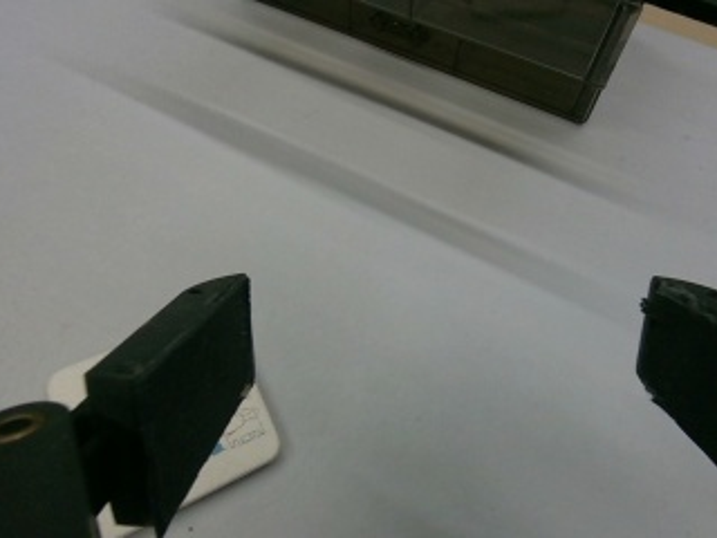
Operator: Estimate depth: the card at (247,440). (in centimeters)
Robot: 15.3
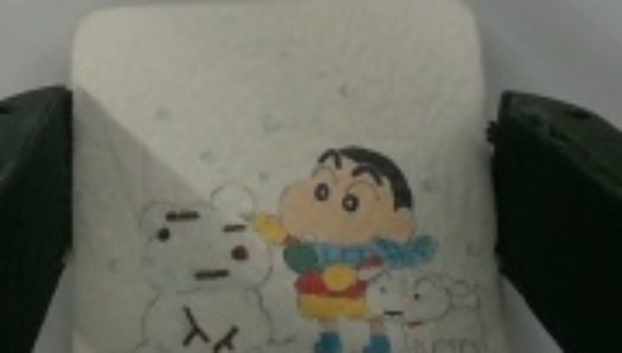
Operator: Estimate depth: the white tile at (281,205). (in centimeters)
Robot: 9.4
